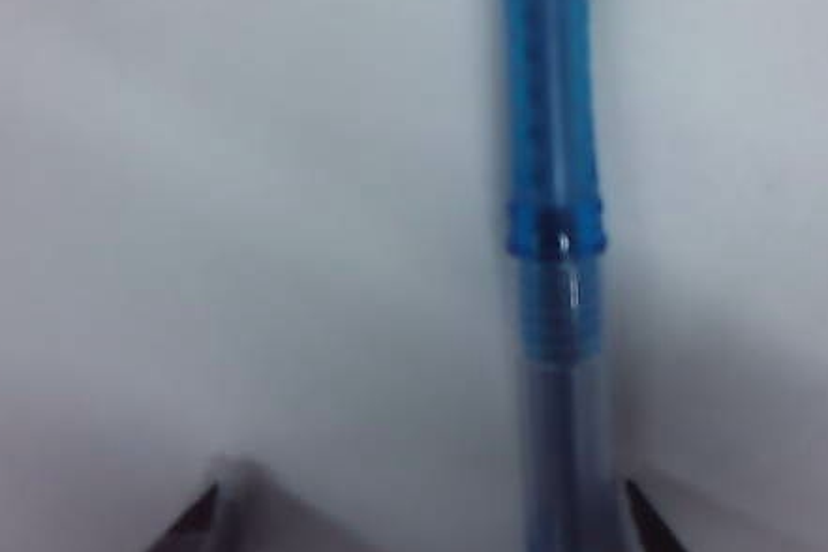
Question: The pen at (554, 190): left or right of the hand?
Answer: right

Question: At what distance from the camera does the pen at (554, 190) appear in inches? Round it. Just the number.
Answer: 4

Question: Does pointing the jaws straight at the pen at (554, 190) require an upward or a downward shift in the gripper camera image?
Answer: up

